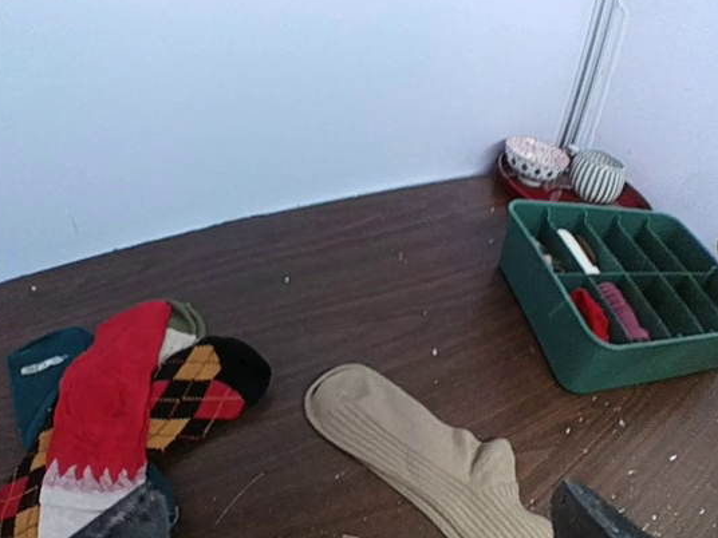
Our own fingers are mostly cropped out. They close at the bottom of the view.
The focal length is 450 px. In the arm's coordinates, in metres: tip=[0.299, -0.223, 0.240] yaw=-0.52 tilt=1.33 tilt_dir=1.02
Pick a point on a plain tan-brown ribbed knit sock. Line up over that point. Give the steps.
Plain tan-brown ribbed knit sock: pixel (458, 478)
Going straight down, the gripper lands: below the picture
Error right in the picture ≈ 0.098 m
Error up in the picture ≈ 0.119 m
Picture right, in the arm's axes = (cos(yaw), sin(yaw)) = (cos(-0.52), sin(-0.52)) = (0.868, -0.497)
Picture up, in the arm's axes = (-sin(yaw), cos(yaw)) = (0.497, 0.868)
Move = error right × picture right + error up × picture up = 0.098 × (0.868, -0.497) + 0.119 × (0.497, 0.868) = (0.144, 0.055) m
New position = tip + move = (0.299, -0.223) + (0.144, 0.055) = (0.443, -0.168) m
Length of the move = √(0.144² + 0.055²) = 0.154 m
Lined up to begin with (within 0.02 m)? 0.154 ≥ 0.02, so no
